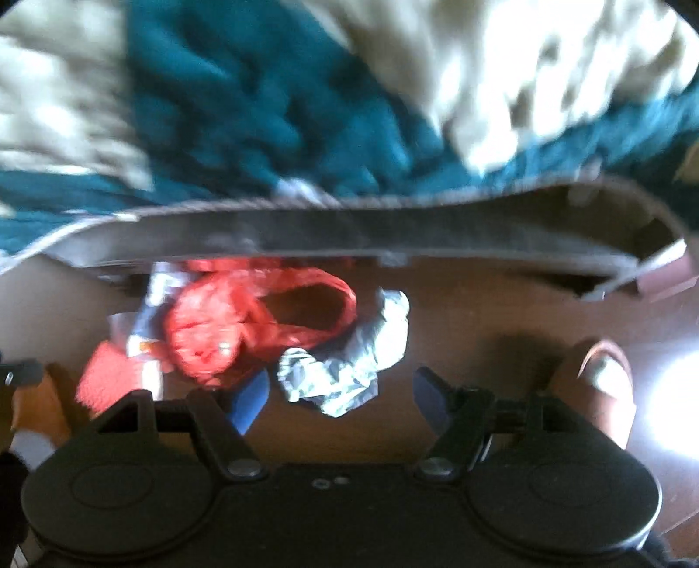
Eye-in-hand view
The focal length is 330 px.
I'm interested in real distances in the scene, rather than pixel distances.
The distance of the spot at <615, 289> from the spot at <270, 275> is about 392 millimeters.
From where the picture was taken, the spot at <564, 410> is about 74 millimeters away.
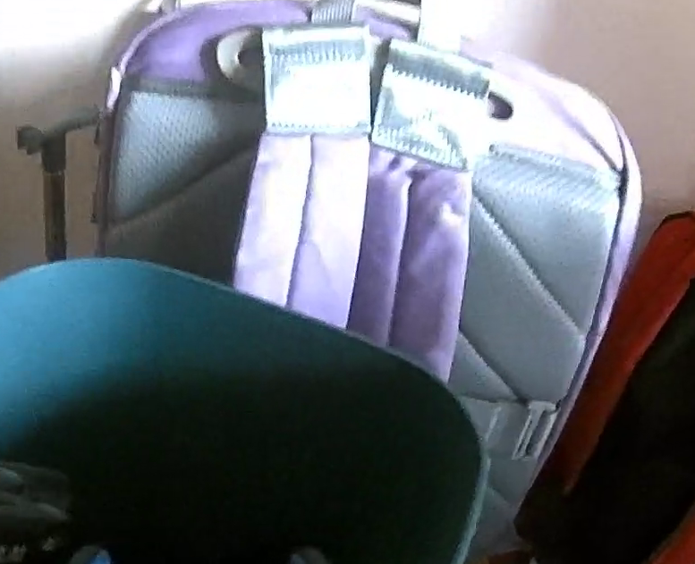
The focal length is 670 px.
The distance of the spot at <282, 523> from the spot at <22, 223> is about 452 millimeters.
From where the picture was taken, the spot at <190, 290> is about 300 millimeters away.
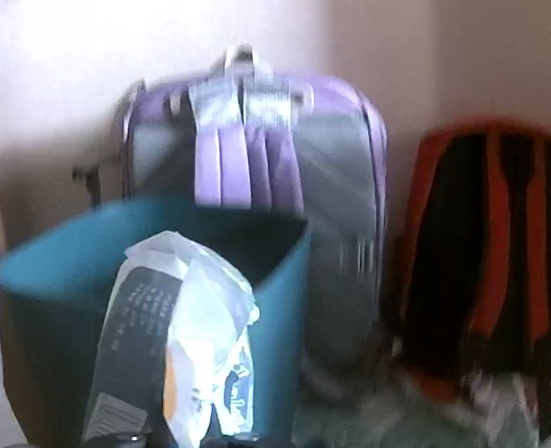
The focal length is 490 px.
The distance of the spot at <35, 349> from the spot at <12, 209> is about 609 millimeters.
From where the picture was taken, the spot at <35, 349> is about 304 millimeters away.
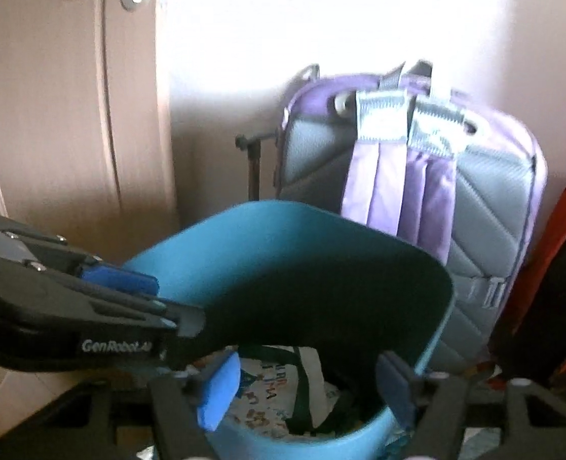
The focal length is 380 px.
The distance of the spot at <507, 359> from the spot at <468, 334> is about 92 millimeters.
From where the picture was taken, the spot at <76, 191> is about 781 millimeters away.
